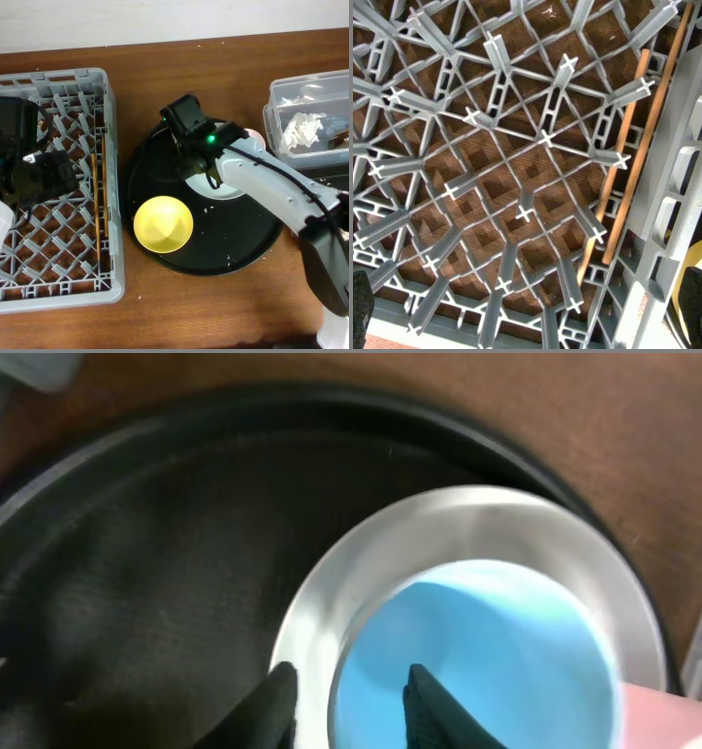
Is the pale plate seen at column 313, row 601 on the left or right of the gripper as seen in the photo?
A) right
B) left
B
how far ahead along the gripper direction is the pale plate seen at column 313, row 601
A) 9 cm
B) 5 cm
B
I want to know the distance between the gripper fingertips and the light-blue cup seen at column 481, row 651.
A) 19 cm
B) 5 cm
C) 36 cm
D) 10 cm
D
